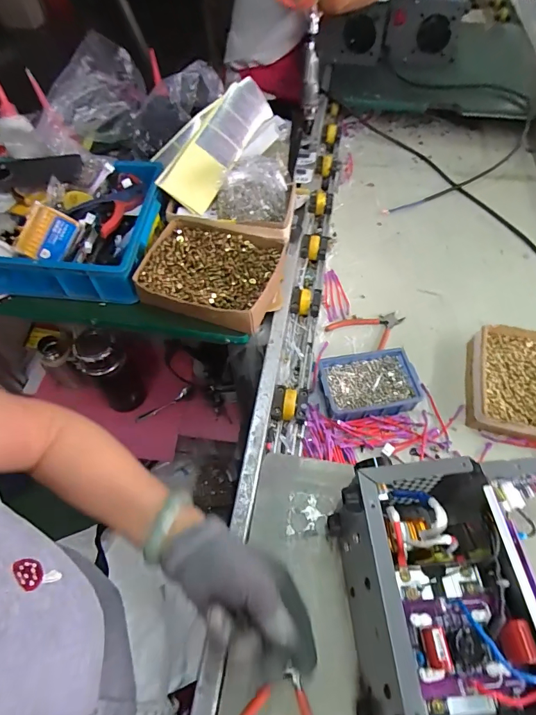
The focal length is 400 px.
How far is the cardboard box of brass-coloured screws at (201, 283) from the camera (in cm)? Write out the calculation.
Edge pixels: (136, 270), (281, 298)
Real size ≈ 24.9 cm
Apparent size = √((281 − 136)² + (298 − 270)²) = 148 px
Distance = focal length × real size ÷ apparent size = 400 × 24.9 ÷ 148 = 67.3 cm
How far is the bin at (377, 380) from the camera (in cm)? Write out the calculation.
Edge pixels: (321, 391), (418, 378)
Real size ≈ 15.8 cm
Apparent size = √((418 − 321)² + (391 − 378)²) = 98 px
Distance = focal length × real size ÷ apparent size = 400 × 15.8 ÷ 98 = 64.5 cm
